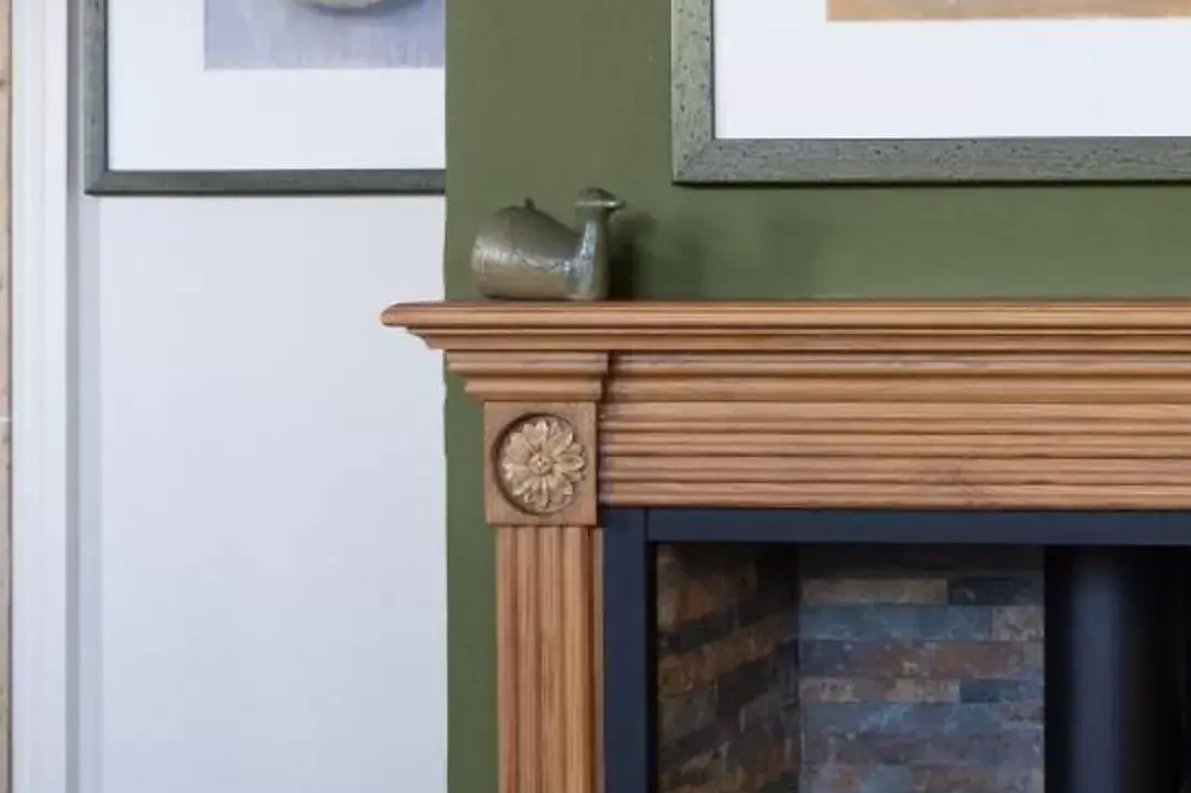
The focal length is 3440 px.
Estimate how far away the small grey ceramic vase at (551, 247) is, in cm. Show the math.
Opposite edges: (471, 246), (612, 245)
Actual size ≈ 12.9 cm
Size in the image = √((612 − 471)² + (246 − 245)²) = 141 px
Distance = focal length × actual size ÷ size in the image = 3440 × 12.9 ÷ 141 = 314.7 cm
